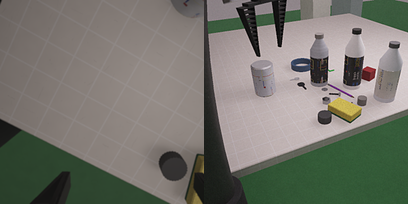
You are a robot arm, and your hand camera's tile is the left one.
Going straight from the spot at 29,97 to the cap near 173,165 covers 244mm.
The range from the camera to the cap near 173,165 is 323mm.
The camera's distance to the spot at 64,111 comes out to 337mm.
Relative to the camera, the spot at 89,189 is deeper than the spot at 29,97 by 789mm.
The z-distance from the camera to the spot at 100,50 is 314mm.
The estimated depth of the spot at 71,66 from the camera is 322mm.
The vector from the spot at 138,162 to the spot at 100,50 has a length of 189mm.
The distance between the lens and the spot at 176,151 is 341mm.
